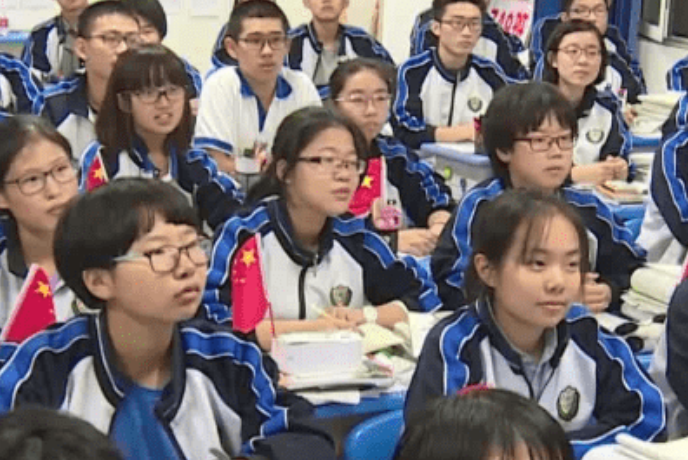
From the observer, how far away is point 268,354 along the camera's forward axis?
9.97 ft

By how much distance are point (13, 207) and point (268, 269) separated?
608 mm

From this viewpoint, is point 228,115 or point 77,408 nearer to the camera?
point 77,408

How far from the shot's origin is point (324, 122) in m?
3.51

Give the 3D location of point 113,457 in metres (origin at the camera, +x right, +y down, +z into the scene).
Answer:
(-0.22, 0.21, 1.41)

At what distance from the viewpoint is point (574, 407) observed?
114 inches

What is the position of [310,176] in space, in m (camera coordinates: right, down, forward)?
(-0.08, -0.12, 3.50)

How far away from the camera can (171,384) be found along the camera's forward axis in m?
2.52

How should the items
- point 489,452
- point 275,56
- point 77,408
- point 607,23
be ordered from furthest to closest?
point 607,23
point 275,56
point 77,408
point 489,452

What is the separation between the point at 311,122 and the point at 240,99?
74.0 inches

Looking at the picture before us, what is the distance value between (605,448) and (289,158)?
1.21 meters

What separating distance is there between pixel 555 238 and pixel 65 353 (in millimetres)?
888

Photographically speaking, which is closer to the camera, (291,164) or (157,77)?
(291,164)

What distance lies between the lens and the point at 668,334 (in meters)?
3.17

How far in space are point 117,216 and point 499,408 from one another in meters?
1.02

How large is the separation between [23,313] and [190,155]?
5.54ft

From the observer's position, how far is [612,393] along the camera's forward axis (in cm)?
288

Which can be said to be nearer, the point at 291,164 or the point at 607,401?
the point at 607,401

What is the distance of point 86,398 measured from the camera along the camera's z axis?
8.28ft

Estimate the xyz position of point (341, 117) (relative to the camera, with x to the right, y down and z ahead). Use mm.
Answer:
(-7, -261, 3572)

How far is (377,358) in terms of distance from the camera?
3244mm

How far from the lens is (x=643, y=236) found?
4.70 m

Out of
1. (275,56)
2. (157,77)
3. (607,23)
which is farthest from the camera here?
(607,23)
